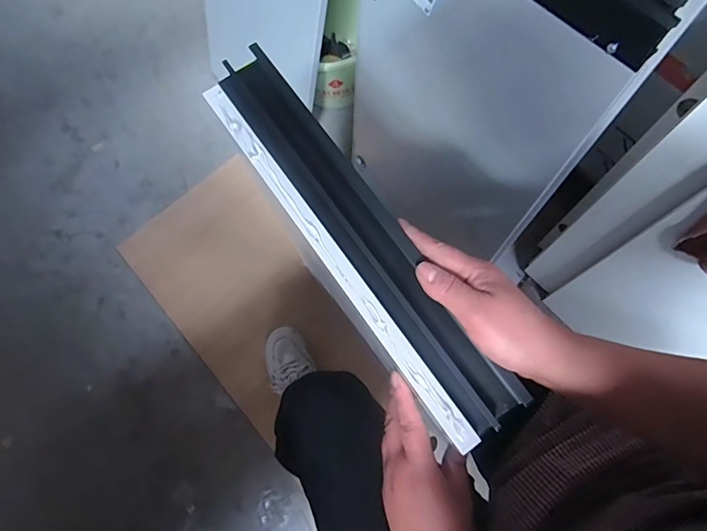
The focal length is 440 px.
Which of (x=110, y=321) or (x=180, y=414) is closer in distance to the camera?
(x=180, y=414)

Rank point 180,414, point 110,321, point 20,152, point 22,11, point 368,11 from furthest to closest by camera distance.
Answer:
point 22,11 > point 20,152 > point 110,321 > point 180,414 > point 368,11

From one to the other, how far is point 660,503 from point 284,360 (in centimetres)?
74.8

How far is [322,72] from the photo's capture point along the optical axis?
1031 millimetres

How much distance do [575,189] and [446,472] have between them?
0.84 meters

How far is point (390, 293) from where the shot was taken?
0.37 meters

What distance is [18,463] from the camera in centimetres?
102.3

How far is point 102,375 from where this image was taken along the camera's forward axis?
3.499 feet

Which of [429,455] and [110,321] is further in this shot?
[110,321]

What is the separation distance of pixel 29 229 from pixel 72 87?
0.43 m

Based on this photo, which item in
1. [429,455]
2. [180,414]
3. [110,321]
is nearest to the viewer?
[429,455]

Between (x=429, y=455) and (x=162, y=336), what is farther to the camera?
(x=162, y=336)

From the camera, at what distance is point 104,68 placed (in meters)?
1.32

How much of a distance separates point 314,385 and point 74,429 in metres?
0.85

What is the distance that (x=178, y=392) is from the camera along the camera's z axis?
1.00 meters

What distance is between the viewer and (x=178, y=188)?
119.6 centimetres

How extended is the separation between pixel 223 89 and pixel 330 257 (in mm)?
199

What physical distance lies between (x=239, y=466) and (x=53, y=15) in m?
1.42

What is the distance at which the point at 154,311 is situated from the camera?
1.11 meters

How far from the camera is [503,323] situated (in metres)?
0.31

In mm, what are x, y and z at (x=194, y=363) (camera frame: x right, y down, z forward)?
(-356, 222, 1019)

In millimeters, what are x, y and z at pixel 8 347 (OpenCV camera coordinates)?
(-839, 201, 1120)

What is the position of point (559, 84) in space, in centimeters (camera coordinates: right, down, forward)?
(24.0, -21.0, 50.7)
